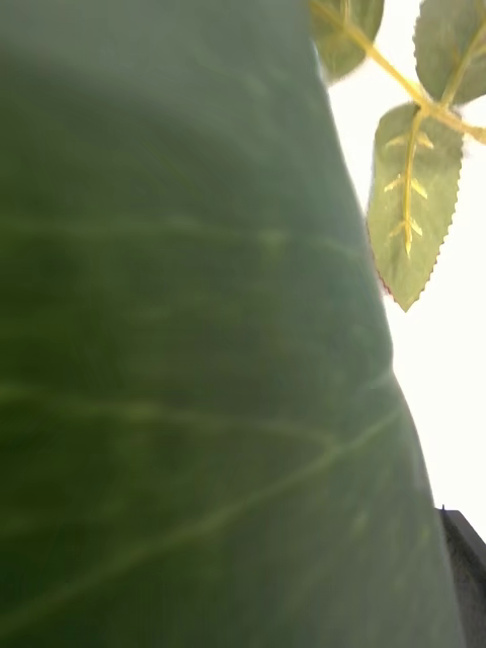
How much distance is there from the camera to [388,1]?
0.100 metres

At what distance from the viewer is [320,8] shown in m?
0.099

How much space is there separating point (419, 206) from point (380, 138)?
2.4 centimetres

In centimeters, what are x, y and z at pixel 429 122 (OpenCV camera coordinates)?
(5.3, -5.7, 11.1)

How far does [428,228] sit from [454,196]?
11mm

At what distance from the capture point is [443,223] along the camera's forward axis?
125 millimetres

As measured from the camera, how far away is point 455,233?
0.126 m

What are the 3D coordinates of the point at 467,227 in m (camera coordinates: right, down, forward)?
(0.072, -0.031, 0.125)

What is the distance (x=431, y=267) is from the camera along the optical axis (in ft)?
0.427

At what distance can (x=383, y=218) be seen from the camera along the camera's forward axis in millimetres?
122

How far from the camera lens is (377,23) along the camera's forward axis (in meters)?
0.099

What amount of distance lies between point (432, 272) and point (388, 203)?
2.9 centimetres

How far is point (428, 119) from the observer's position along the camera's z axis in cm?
11.0

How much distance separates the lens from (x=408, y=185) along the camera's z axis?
0.118m

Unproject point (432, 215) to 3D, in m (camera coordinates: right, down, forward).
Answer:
(0.060, -0.034, 0.123)
